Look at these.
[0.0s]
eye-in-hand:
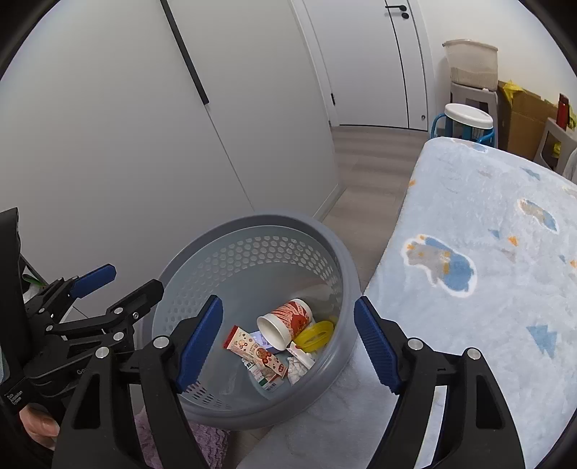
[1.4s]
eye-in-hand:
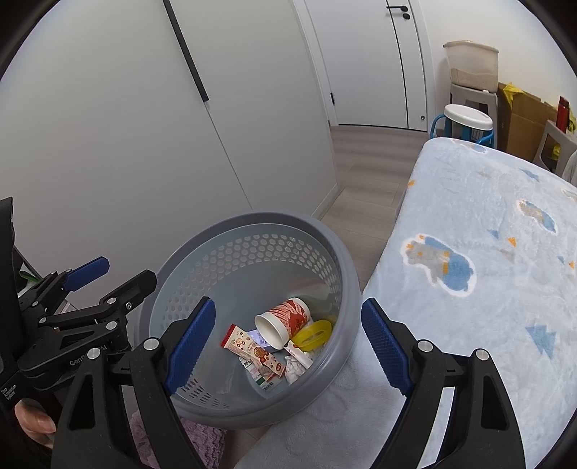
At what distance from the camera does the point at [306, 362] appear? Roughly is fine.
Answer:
Roughly 32cm.
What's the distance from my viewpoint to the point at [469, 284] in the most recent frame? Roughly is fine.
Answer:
It's roughly 16cm from the lens.
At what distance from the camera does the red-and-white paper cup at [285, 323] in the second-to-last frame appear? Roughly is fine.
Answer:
The depth is 34cm.
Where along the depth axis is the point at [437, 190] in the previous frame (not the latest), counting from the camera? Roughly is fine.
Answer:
Maybe 26cm.
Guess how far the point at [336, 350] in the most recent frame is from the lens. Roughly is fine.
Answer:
15cm or so.
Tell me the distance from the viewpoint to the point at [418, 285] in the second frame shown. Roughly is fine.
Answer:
The depth is 18cm.
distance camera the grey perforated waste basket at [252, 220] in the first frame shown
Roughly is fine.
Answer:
The grey perforated waste basket at [252, 220] in the first frame shown sits about 31cm away.
